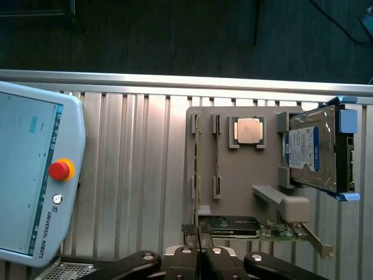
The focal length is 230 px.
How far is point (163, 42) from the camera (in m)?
1.287
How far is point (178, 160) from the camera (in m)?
0.415
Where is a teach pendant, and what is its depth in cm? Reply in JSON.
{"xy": [35, 175], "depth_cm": 38.7}
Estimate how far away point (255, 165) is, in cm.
40.6
